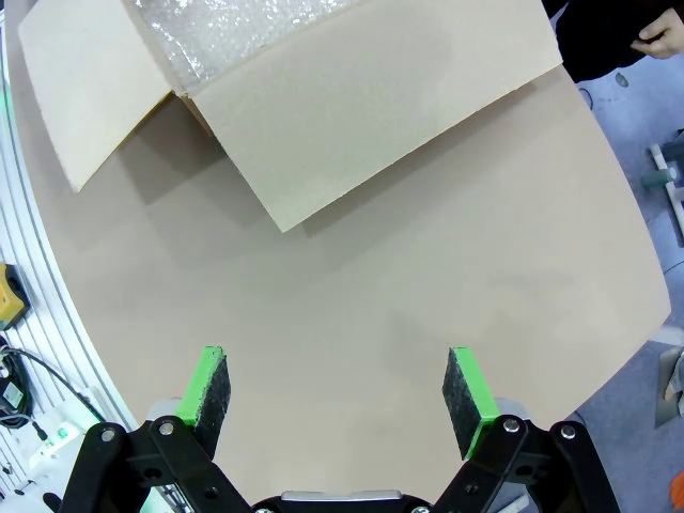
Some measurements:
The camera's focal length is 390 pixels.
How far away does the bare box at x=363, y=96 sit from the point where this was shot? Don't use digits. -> Ten inches.
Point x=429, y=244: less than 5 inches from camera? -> No.
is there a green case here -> No.
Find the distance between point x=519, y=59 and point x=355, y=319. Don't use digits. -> Eleven inches.
